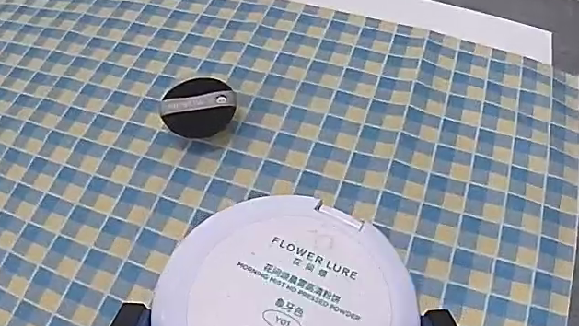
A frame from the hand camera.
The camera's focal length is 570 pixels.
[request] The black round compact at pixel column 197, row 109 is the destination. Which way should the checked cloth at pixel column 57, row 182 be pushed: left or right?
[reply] Right.
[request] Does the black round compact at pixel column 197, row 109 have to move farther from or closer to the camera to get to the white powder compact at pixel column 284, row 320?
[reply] Closer.
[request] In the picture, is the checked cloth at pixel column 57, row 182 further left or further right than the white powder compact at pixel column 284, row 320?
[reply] Left.
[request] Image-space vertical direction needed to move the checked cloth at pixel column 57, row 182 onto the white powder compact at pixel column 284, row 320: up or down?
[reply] Down.
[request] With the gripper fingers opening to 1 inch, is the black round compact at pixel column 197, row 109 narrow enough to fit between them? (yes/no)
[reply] No.
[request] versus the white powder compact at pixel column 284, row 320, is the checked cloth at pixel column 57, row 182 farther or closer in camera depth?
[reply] Farther.
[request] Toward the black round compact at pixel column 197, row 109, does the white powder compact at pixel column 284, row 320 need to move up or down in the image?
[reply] Up.
